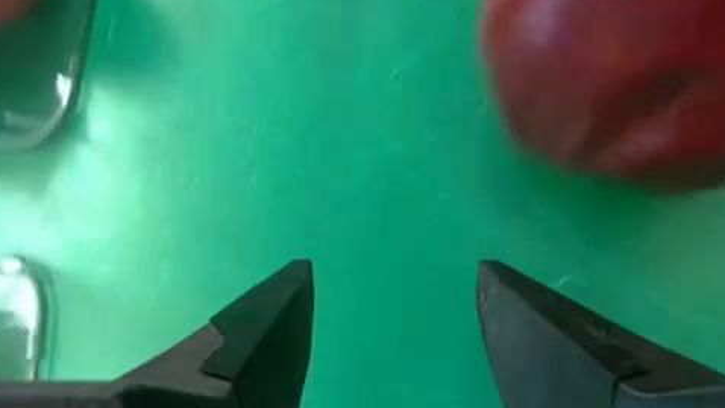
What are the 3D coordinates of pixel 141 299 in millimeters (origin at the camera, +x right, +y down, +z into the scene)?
(-87, 37, 191)

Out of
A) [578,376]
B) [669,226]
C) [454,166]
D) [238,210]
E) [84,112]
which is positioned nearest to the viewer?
[578,376]

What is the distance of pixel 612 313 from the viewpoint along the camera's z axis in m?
0.14

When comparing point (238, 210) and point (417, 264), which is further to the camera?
point (238, 210)

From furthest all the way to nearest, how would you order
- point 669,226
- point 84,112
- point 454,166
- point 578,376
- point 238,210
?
1. point 84,112
2. point 238,210
3. point 454,166
4. point 669,226
5. point 578,376

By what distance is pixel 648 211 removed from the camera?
140mm

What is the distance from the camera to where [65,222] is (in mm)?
209

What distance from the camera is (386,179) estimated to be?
0.545 ft

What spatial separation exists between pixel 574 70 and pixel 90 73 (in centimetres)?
20.5

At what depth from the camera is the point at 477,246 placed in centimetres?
15.3

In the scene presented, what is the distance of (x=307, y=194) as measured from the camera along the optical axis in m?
0.17

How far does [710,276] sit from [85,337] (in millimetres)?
219

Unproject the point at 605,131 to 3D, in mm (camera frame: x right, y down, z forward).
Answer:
(51, -15, 102)

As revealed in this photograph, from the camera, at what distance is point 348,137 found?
172 millimetres

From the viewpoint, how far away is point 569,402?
0.07 meters

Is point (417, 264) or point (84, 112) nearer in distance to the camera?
point (417, 264)

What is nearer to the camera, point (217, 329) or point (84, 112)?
point (217, 329)

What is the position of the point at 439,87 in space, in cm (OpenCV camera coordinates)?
(2.6, -3.9, 16.5)

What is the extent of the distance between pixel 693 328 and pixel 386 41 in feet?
0.42

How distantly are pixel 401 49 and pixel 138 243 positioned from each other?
12.7 centimetres

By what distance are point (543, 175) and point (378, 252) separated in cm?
5.7

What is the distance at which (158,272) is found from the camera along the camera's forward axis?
0.624 feet

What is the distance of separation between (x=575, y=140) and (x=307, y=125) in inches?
3.89
